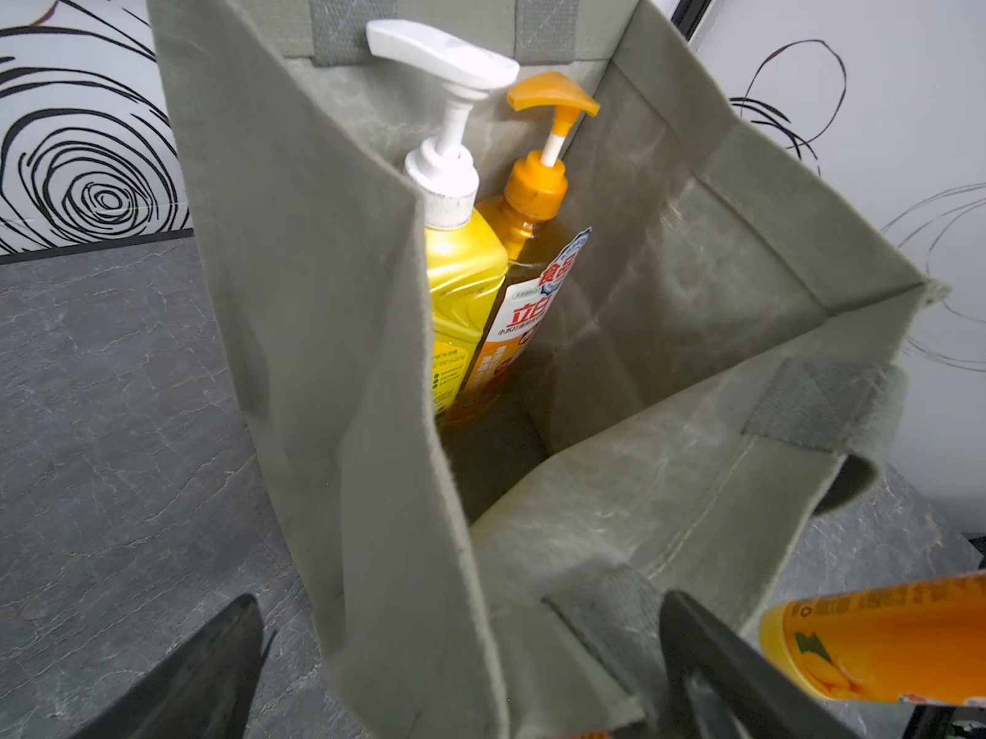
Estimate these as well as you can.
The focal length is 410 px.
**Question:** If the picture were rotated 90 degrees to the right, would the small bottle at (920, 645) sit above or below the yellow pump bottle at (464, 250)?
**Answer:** below

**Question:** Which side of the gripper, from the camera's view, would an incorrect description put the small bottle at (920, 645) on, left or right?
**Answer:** left

